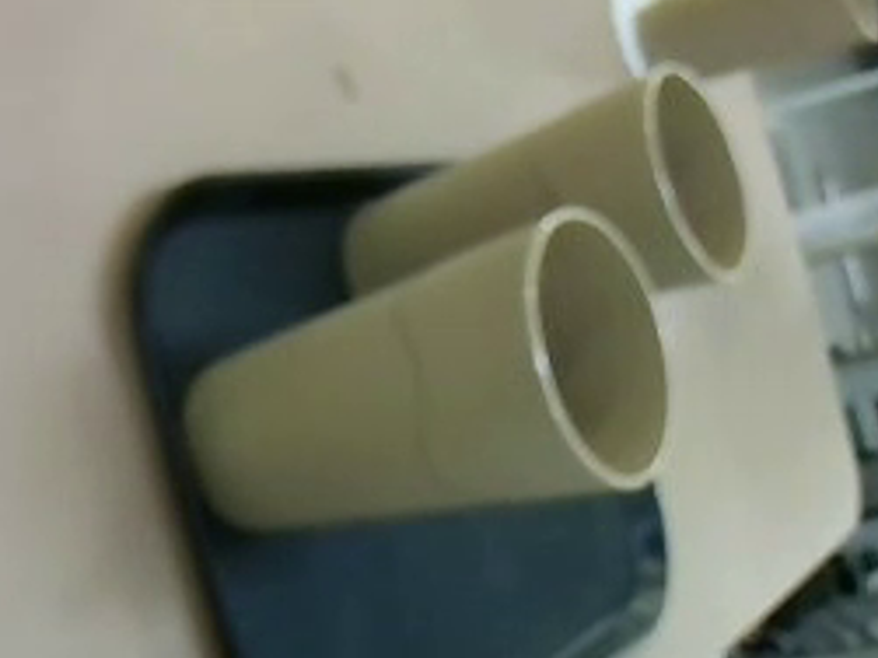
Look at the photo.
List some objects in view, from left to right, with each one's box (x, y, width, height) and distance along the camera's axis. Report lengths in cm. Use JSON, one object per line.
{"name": "brown cup", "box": [185, 210, 483, 318], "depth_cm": 34.6}
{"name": "brown cup", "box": [343, 66, 406, 228], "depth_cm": 43.6}

